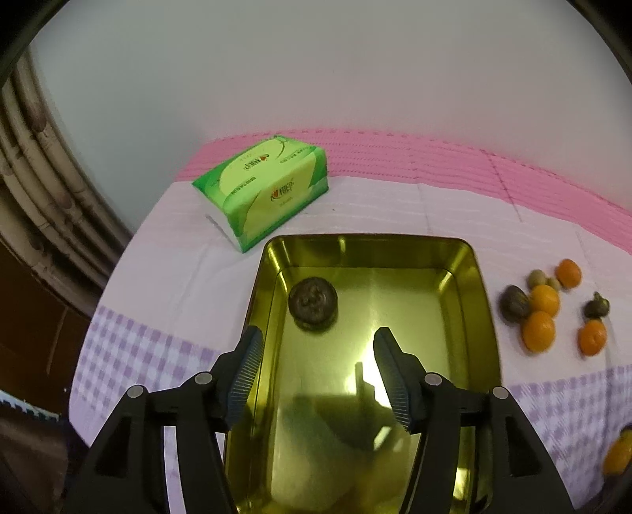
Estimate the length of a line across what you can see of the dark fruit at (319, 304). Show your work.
True size ≈ 4.0 cm
Edge pixels: (288, 304), (337, 304)
Size in pixels = 337 - 288 = 49 px
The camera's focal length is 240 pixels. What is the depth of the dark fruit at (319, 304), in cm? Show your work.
Depth = focal length · true size / size in pixels = 240 · 4.0 / 49 = 19.6 cm
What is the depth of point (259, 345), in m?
0.108
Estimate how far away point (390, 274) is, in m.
0.220
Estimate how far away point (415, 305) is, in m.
0.200
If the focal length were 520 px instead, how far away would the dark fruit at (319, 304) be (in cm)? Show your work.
Depth = focal length · true size / size in pixels = 520 · 4.0 / 49 = 42.4 cm
